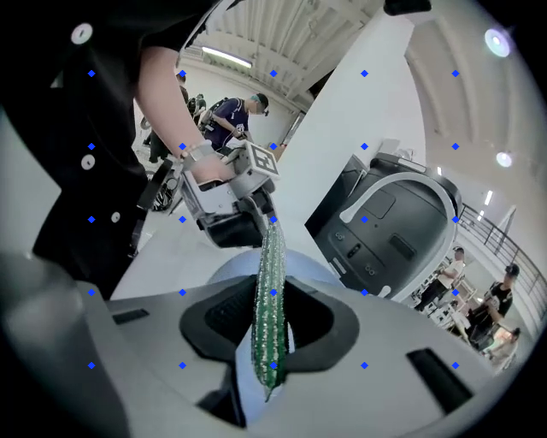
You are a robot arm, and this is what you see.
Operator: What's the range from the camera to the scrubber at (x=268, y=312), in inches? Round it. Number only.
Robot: 3
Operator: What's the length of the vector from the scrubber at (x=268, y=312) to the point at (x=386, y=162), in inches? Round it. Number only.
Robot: 29
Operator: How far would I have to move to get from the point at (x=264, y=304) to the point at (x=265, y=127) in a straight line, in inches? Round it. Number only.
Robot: 143
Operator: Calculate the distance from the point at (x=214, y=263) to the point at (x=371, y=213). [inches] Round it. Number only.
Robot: 26
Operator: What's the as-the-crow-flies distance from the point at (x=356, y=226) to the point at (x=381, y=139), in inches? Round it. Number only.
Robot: 65
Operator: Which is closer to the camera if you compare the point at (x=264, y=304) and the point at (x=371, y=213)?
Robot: point at (x=264, y=304)
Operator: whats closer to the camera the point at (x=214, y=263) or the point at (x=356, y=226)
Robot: point at (x=214, y=263)
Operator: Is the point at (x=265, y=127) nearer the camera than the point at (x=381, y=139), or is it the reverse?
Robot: point at (x=381, y=139)
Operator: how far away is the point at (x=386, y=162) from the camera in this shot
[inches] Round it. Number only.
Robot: 19
